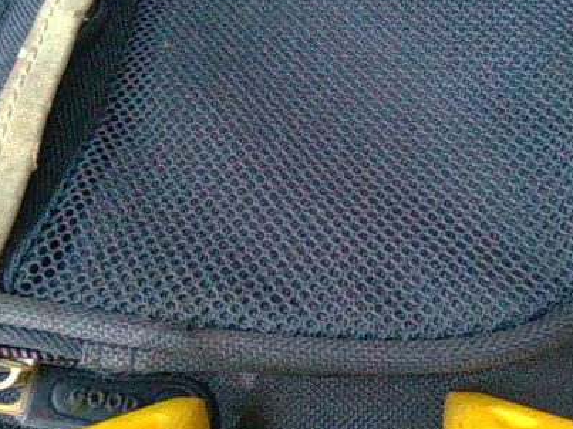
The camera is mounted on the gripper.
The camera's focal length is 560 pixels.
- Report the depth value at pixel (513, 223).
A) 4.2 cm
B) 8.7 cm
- B
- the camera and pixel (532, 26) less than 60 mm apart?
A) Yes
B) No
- B
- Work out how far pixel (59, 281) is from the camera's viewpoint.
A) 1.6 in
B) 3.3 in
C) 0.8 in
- B
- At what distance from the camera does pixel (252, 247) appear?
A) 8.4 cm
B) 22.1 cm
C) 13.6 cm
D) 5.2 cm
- A
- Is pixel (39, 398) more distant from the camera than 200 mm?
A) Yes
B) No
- B
